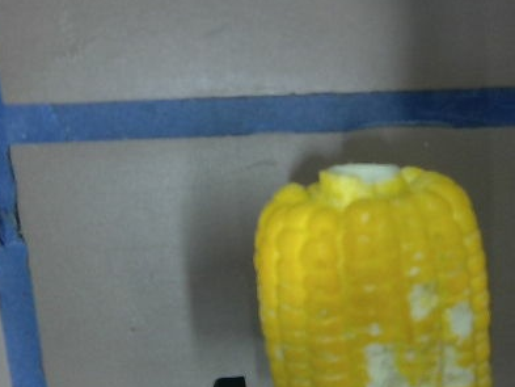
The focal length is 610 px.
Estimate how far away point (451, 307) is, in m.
0.121
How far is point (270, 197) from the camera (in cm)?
16.0
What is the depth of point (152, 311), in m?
0.167
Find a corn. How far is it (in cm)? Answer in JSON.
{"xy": [370, 260], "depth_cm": 11.9}
